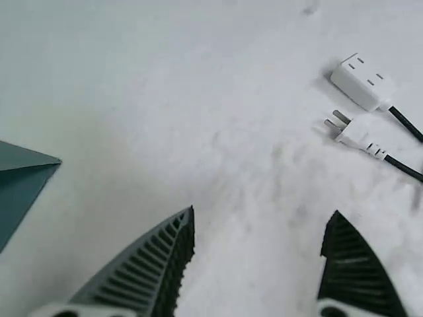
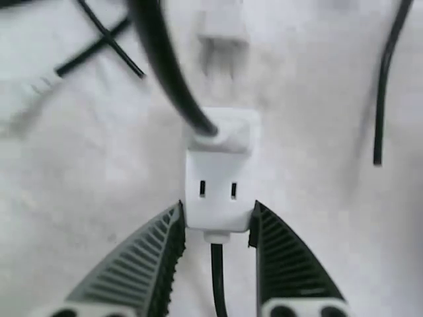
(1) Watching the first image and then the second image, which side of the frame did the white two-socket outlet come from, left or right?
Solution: right
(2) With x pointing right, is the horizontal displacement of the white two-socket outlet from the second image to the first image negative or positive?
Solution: positive
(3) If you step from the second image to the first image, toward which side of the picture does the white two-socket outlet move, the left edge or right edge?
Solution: right edge
